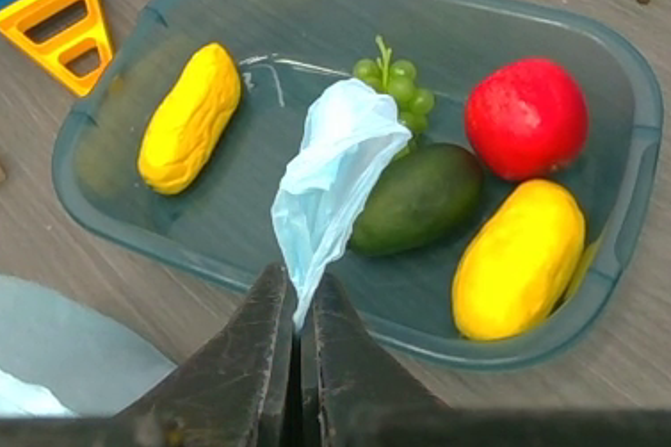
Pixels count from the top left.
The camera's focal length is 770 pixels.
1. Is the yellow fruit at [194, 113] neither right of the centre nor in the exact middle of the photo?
yes
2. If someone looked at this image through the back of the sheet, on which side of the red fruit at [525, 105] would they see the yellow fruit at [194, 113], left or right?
right
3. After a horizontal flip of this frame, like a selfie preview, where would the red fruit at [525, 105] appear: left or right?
left
